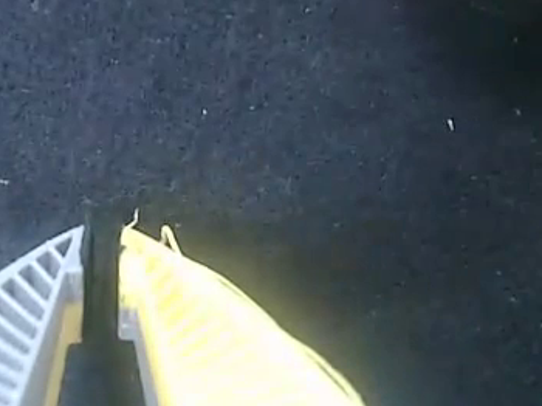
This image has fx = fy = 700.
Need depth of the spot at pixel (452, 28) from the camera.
Close to 0.147m.
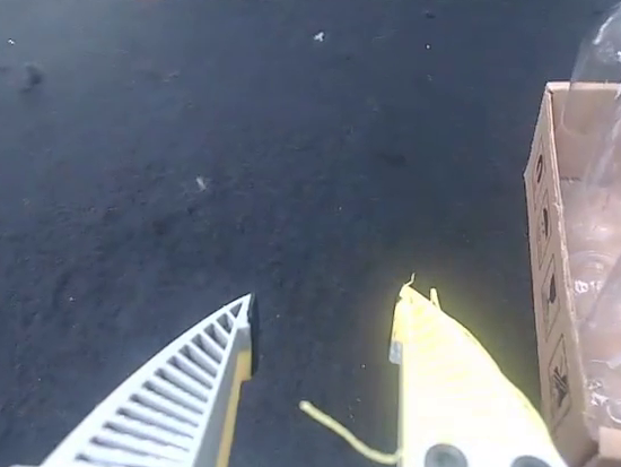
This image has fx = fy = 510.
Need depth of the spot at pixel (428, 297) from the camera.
Close to 0.219m.
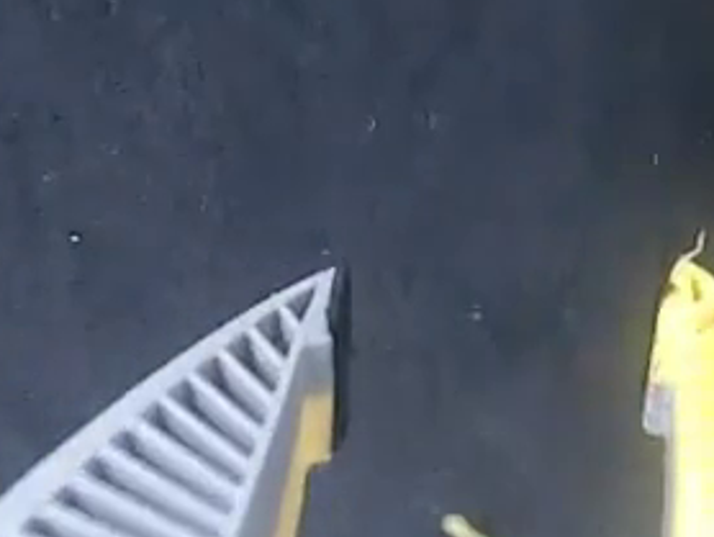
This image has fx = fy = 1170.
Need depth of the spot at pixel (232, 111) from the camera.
Close to 0.218m.
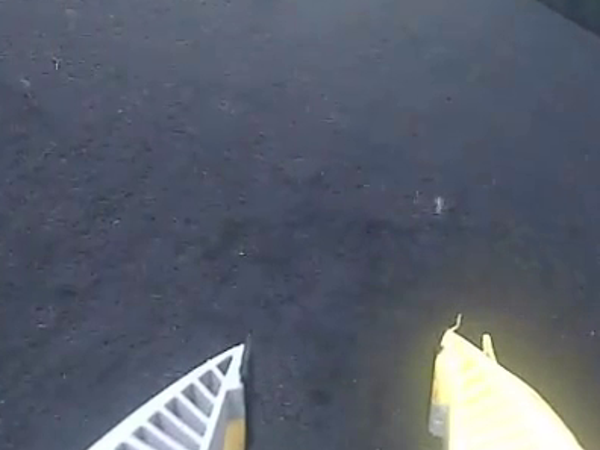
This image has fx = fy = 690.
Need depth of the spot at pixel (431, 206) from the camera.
Close to 0.278m.
